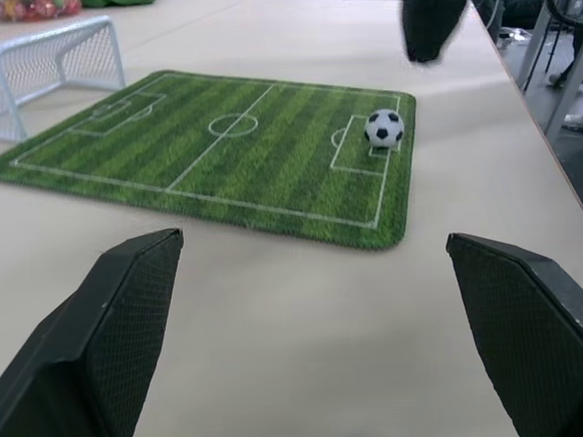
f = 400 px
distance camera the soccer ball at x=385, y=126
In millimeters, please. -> 228 mm
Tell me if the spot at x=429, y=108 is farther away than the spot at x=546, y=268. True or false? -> True
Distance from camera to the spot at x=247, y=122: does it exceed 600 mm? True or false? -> False
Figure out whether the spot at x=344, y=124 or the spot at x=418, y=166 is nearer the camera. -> The spot at x=418, y=166
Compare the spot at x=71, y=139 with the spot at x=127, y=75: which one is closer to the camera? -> The spot at x=71, y=139
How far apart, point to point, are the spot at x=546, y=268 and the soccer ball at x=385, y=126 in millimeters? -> 167 mm
